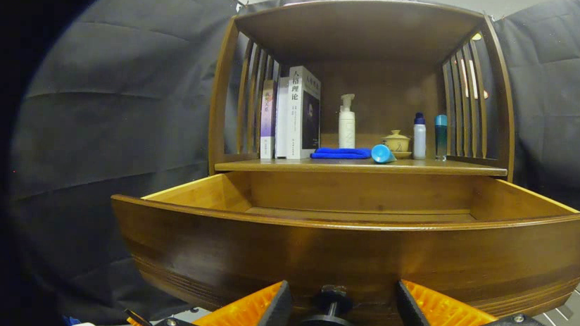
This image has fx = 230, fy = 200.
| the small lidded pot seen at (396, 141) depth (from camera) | 545 millimeters |
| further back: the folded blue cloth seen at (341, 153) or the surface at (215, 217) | The folded blue cloth seen at (341, 153) |
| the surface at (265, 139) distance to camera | 620 millimeters |
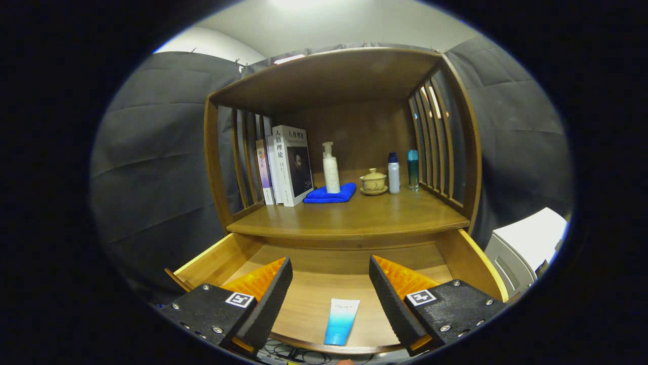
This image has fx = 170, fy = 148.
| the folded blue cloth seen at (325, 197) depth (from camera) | 489 millimeters |
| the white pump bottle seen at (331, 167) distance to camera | 520 millimeters |
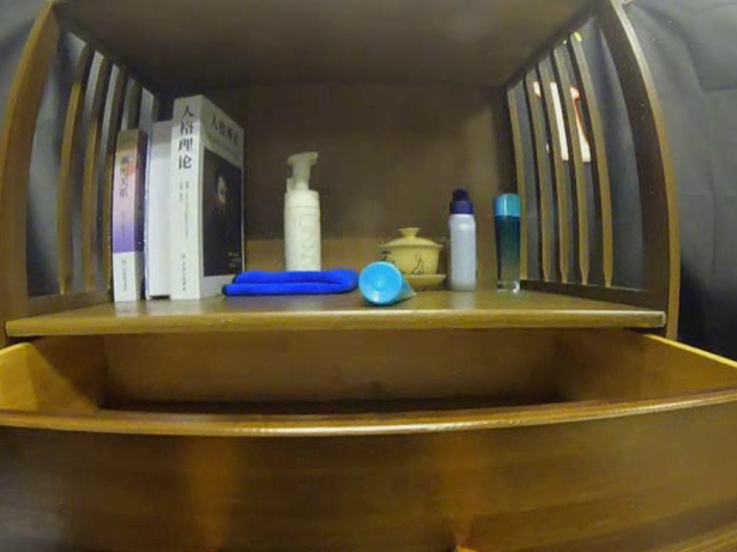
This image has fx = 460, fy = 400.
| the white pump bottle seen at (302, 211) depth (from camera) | 566 millimeters |
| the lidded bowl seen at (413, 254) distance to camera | 552 millimeters |
